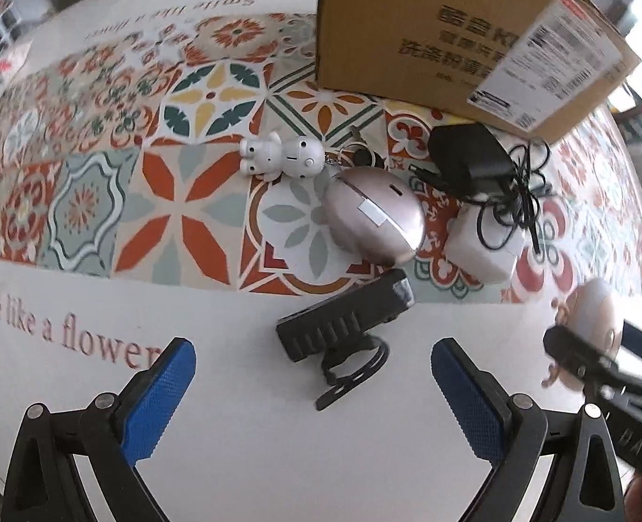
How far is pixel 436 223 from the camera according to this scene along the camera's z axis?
0.587ft

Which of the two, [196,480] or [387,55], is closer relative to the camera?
[196,480]

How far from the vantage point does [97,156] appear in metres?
0.173

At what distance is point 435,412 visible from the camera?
5.98 inches

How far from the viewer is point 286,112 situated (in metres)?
0.190

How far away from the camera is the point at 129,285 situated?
15.5 centimetres

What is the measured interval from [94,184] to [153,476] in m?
0.215

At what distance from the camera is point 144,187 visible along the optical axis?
0.170m

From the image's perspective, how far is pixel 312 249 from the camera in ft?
0.553

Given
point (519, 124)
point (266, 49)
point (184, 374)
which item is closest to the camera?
point (184, 374)

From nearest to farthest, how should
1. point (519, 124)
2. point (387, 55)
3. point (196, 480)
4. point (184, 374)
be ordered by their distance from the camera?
point (184, 374) → point (196, 480) → point (387, 55) → point (519, 124)

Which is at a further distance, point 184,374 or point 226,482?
point 226,482

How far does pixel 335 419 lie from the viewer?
14.8 centimetres

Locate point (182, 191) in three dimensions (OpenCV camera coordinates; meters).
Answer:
(-0.090, -0.046, 0.171)

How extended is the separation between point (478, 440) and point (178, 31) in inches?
15.53

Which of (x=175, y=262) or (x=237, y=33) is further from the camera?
(x=237, y=33)

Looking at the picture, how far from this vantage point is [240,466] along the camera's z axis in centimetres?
13.6

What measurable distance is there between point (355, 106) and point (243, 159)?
0.322ft

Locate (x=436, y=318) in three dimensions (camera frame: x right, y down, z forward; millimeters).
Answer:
(71, 35, 165)

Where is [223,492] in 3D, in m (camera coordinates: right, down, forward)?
(-0.060, 0.144, 0.130)

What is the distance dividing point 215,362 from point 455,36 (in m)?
0.242

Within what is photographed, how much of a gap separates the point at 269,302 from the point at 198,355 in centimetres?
5.3

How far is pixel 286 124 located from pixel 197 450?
0.730ft
